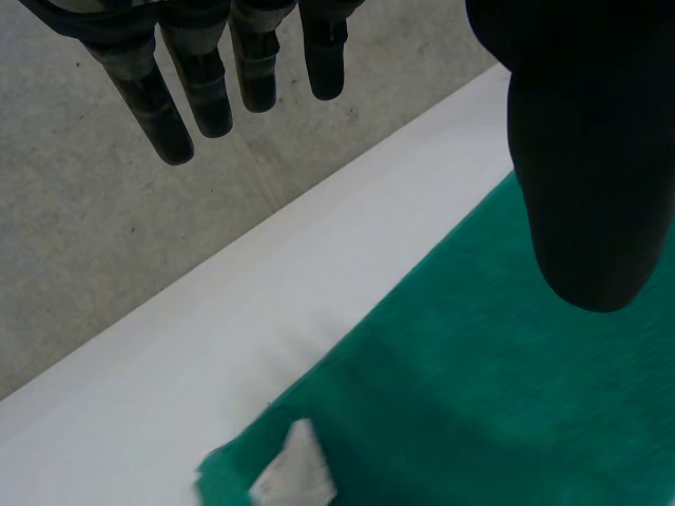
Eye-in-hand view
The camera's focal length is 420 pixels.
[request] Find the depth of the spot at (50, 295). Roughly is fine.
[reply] about 23 inches
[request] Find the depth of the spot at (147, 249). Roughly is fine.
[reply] about 25 inches
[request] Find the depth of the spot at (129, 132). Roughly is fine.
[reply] about 23 inches
